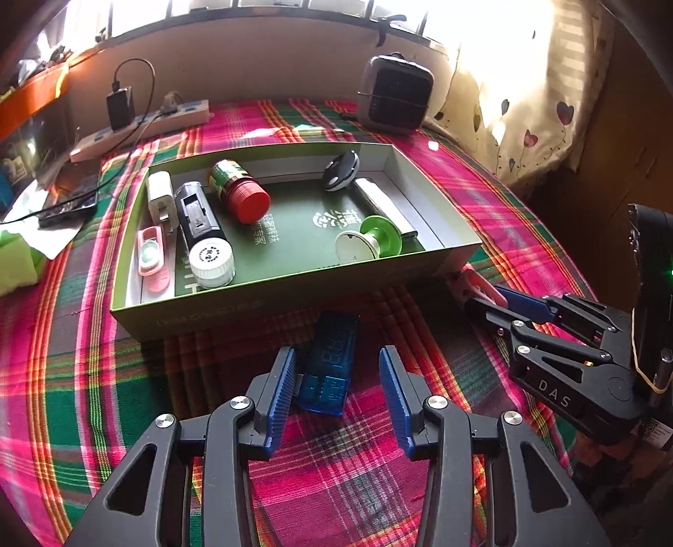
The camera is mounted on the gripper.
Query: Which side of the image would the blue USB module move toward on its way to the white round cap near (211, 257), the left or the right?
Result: left
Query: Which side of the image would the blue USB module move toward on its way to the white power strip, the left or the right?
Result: left
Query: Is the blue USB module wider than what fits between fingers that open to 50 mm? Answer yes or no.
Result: no
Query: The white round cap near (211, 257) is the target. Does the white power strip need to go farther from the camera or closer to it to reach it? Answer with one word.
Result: closer
